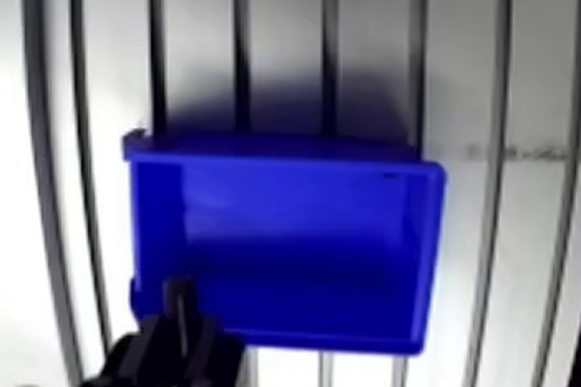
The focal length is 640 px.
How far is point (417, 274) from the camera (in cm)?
32.7
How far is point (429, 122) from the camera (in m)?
0.355
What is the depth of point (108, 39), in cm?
34.4
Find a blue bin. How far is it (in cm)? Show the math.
Location: (289, 218)
Edges: (135, 230), (435, 252)
Size in pixels = sqrt((435 - 135)**2 + (252 - 230)**2) = 301 px
Actual size ~ 16.6 cm
Depth = focal length * actual size / size in pixels = 640 * 16.6 / 301 = 35.3 cm
